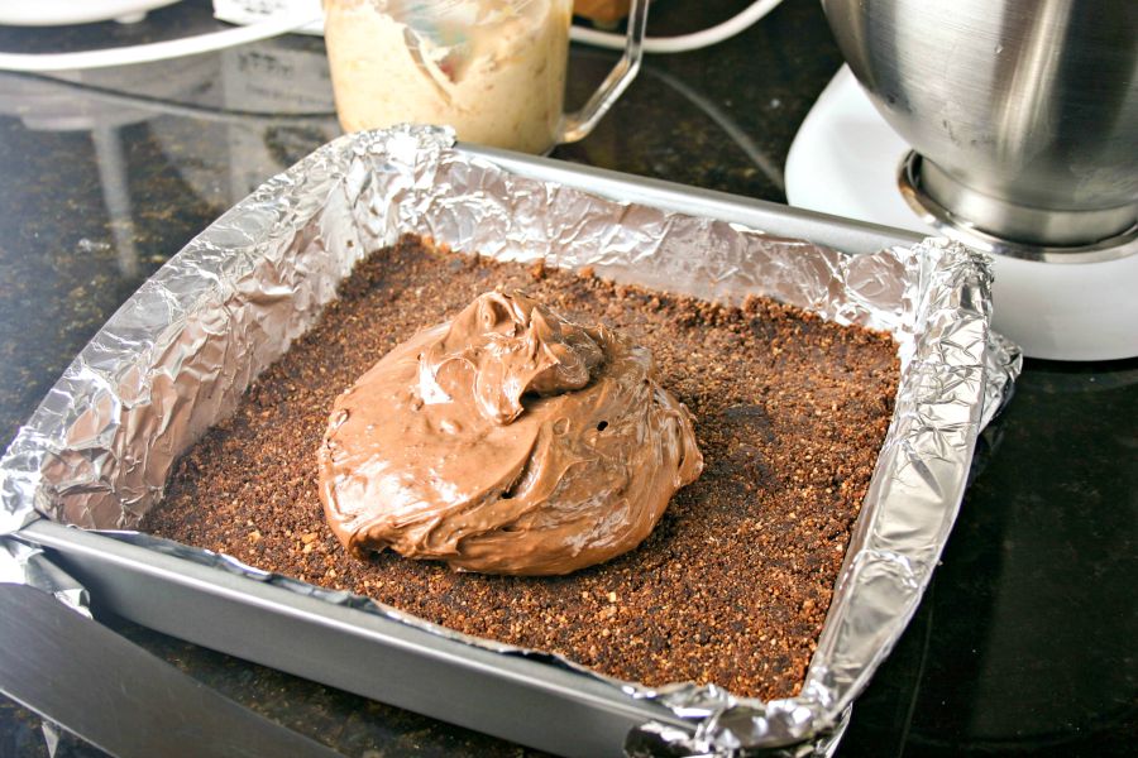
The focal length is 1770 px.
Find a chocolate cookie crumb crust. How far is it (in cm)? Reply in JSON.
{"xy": [627, 604], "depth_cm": 50.7}
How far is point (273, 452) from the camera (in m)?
0.55
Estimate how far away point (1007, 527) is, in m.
0.55
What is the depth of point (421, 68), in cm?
63.7
